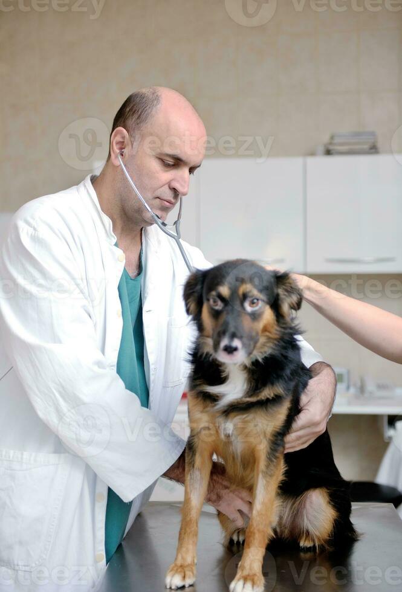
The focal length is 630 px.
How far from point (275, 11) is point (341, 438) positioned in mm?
2691

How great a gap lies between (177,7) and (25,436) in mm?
3365

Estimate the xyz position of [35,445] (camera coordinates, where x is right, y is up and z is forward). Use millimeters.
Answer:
(-356, -322, 1366)

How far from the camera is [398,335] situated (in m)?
1.38

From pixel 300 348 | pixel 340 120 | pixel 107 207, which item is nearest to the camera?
pixel 300 348

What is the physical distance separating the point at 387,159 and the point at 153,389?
2489 millimetres

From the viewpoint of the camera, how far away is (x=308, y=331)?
13.1 ft

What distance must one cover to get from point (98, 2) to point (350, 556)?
380 centimetres

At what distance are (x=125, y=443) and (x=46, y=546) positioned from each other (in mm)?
299

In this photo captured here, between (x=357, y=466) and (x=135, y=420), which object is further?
(x=357, y=466)

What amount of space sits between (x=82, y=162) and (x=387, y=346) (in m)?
3.15

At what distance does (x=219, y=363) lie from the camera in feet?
4.05

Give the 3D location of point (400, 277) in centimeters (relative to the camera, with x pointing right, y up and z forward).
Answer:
(124, 11, 394)

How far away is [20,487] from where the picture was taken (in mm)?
1348

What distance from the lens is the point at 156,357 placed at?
1543mm

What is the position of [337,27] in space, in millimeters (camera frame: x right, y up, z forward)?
(840, 1652, 3896)

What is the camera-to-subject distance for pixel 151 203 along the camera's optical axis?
152cm

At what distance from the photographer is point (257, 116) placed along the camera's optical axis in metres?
3.98

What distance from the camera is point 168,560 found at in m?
1.27

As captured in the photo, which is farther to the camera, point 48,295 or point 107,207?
point 107,207

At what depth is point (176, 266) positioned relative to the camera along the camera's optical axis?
1.69 metres

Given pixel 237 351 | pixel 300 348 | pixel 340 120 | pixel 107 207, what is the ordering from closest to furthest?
pixel 237 351 < pixel 300 348 < pixel 107 207 < pixel 340 120

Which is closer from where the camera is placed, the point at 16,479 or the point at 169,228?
the point at 16,479
